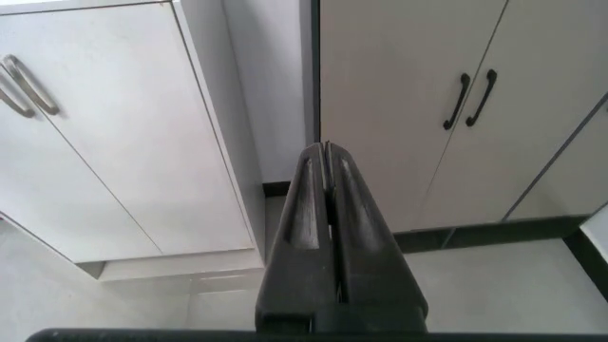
> What's the camera's distance to the point at (59, 317)?
A. 1761 mm
B. 440 mm
C. 880 mm
C
